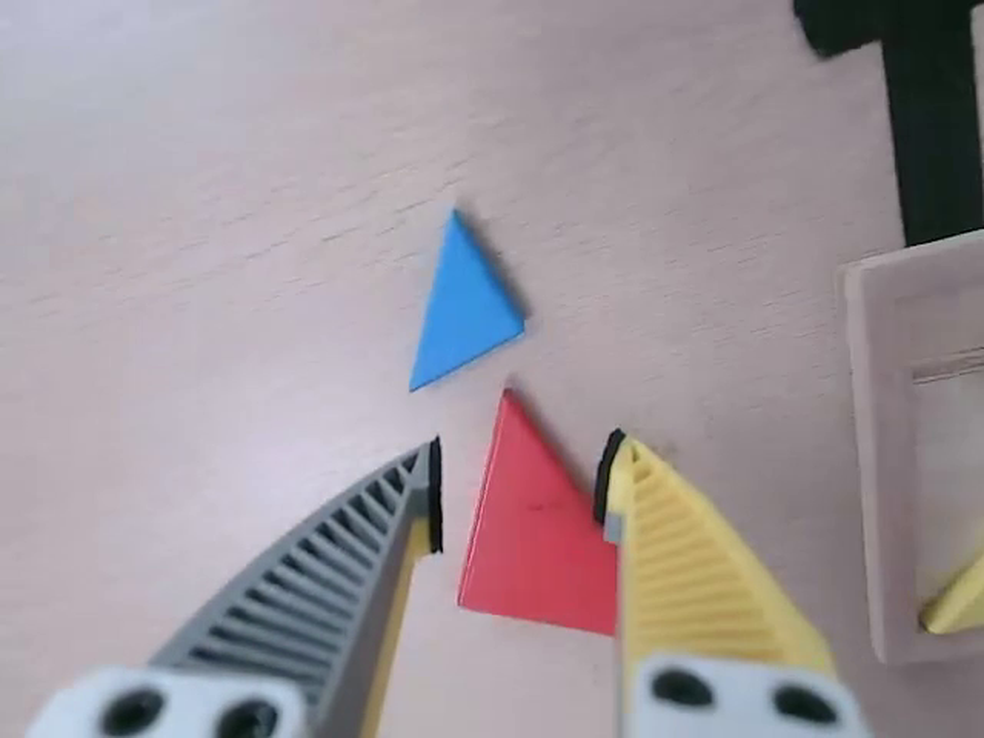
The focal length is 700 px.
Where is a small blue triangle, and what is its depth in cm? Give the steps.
Pixel: (460, 308)
Edge pixels: (428, 298), (524, 319)
Size in the image = √((524 - 428)² + (319 - 298)²) = 98 px
True size ≈ 2.5 cm
Depth = focal length · true size / size in the image = 700 · 2.5 / 98 = 17.9 cm
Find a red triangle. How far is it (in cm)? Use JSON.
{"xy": [538, 521], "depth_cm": 19.3}
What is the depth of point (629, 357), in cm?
18.0
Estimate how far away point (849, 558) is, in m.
0.199
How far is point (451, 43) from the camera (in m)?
0.154
